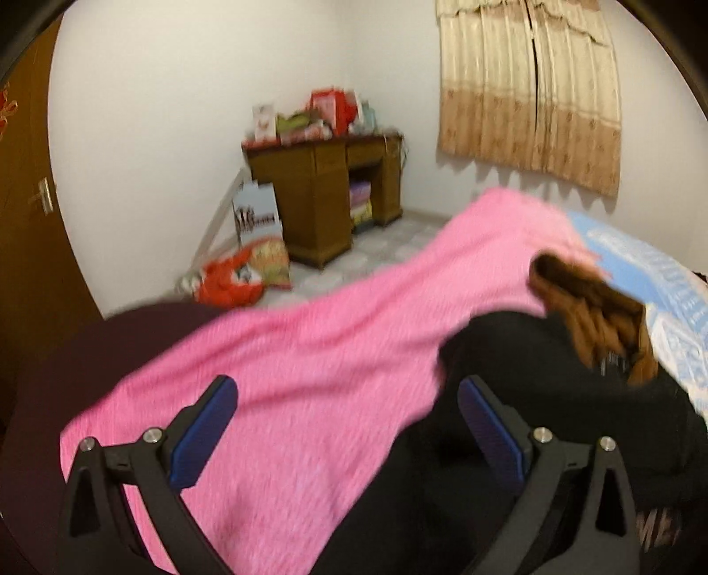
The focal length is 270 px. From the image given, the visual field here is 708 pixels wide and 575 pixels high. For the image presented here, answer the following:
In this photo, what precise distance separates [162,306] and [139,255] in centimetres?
110.3

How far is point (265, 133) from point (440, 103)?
50.22 inches

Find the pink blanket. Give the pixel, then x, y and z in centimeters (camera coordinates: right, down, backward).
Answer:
[310, 345], at (-3.3, 4.3, -25.4)

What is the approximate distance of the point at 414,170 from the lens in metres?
1.96

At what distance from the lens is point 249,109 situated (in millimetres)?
1271

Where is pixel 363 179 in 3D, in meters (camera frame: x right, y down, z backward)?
(0.132, -0.890, -1.843)

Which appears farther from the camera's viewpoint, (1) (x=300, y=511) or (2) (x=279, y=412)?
(2) (x=279, y=412)

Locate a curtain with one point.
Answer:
[531, 89]

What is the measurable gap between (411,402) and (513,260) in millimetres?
356

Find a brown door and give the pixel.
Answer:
[27,221]

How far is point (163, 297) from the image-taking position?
1289mm

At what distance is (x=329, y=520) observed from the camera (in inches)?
4.92

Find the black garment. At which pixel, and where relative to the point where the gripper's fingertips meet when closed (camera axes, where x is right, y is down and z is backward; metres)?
(531, 398), offset (0.141, 0.039, -0.028)

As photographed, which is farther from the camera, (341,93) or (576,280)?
(341,93)

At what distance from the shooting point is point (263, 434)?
175 mm

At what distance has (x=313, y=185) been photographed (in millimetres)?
1305

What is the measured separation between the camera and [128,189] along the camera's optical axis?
0.91 meters

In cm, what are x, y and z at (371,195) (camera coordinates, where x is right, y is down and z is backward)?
(19.5, -78.9, -192.1)

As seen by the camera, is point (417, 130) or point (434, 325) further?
point (417, 130)

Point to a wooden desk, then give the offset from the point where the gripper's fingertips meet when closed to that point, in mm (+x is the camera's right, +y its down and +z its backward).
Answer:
(328, 195), offset (-93, -614, -1275)

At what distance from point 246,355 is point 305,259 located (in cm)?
138.5

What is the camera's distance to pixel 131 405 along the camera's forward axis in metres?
0.20
